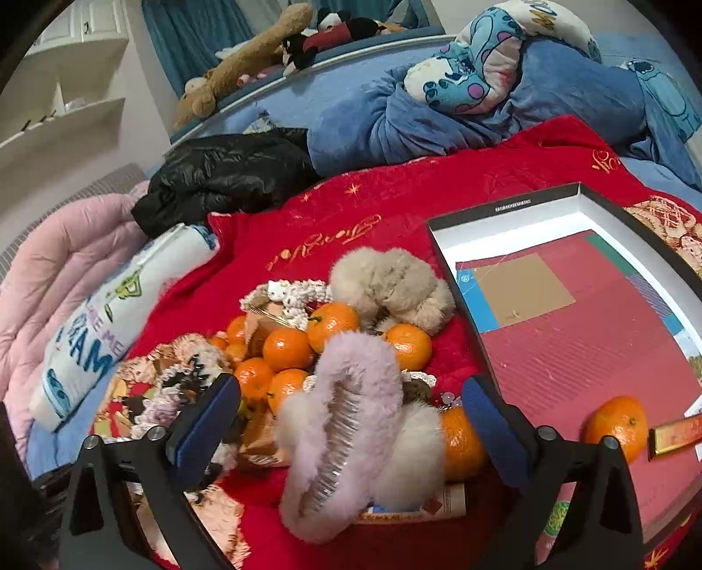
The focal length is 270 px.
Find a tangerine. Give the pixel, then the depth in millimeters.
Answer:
(461,441), 104 millimeters

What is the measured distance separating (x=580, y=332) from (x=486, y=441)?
0.416 feet

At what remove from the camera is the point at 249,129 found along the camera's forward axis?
38.96 inches

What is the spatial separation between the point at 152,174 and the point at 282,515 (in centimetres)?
177.9

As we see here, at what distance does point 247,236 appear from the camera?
1.876 feet

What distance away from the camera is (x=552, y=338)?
145 millimetres

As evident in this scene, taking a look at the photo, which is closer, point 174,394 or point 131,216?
point 174,394

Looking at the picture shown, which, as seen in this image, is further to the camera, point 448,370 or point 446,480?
point 448,370

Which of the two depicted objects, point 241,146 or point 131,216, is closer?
point 241,146

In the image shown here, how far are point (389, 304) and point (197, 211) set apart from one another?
0.686m

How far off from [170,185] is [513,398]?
894 millimetres

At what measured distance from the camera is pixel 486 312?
0.609 ft

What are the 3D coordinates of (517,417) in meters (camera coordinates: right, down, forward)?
(0.056, 0.043, 0.069)

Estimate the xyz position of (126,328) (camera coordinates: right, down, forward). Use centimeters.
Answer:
(-41.2, 7.4, 36.4)

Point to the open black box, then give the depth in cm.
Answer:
[505,206], 24.7 cm

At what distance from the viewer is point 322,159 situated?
669 mm

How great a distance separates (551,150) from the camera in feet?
1.144

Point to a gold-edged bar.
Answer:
(676,435)

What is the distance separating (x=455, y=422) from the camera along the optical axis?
0.113 m

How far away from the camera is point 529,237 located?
0.231 meters
